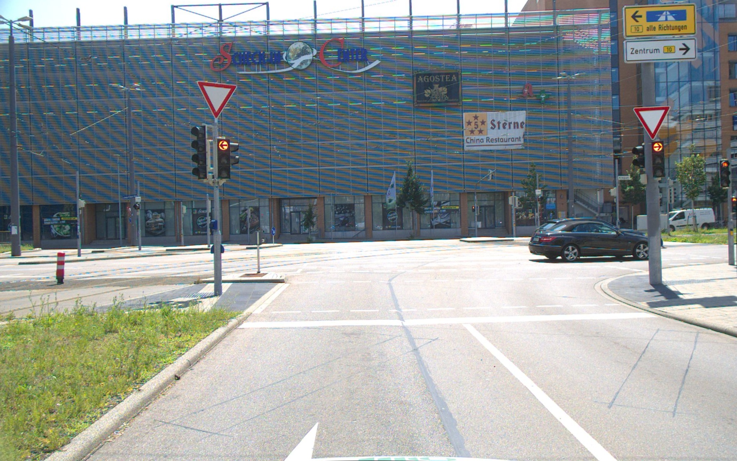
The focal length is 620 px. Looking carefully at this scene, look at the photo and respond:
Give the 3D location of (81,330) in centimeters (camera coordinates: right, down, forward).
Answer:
(-388, 131, 820)

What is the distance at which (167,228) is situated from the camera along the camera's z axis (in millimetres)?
69808

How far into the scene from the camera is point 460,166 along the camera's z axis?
6893 cm

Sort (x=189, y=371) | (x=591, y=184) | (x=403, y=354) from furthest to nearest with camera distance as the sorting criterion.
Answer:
(x=591, y=184) → (x=403, y=354) → (x=189, y=371)

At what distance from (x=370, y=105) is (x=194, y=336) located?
205 ft

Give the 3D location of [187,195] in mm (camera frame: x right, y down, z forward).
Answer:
(-21036, -3310, 69577)

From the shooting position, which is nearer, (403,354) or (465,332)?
(403,354)

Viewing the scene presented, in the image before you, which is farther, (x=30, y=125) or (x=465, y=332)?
(x=30, y=125)

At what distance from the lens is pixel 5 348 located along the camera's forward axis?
7367mm

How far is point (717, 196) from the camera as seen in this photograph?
2471 inches

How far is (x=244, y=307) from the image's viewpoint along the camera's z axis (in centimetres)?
1155

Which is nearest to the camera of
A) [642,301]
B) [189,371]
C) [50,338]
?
[189,371]

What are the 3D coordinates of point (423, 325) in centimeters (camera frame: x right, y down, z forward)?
(75, 143, 946)

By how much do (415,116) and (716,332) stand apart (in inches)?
2430

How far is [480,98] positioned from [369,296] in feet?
193

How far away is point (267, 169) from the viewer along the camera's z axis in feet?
227

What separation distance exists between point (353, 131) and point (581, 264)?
5076 centimetres

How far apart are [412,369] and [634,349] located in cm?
291

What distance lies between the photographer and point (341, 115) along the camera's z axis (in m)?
69.0

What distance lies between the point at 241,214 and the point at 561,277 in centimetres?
5663

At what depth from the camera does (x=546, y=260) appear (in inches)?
888

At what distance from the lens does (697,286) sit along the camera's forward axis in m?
13.4

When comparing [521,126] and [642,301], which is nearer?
[642,301]
